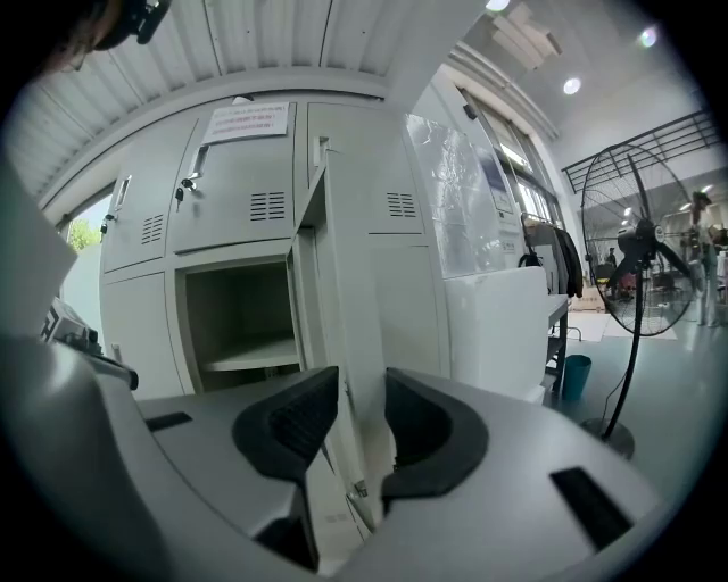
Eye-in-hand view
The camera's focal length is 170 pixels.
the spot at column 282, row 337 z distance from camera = 53.6 centimetres
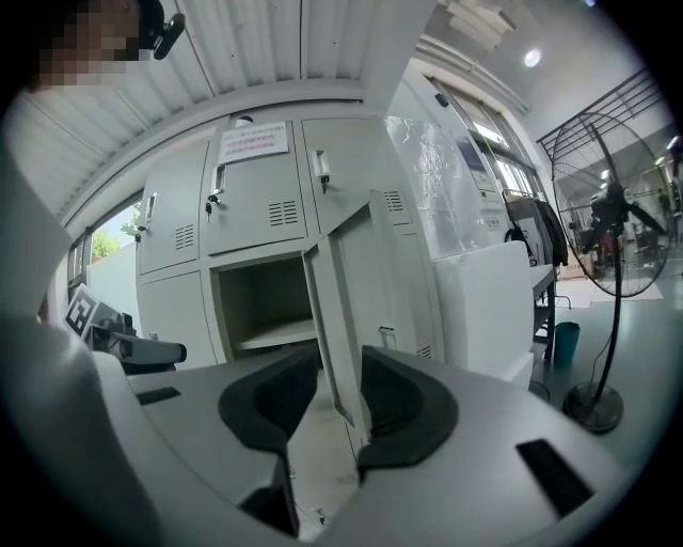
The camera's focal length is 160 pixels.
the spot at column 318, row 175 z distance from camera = 40.0 centimetres
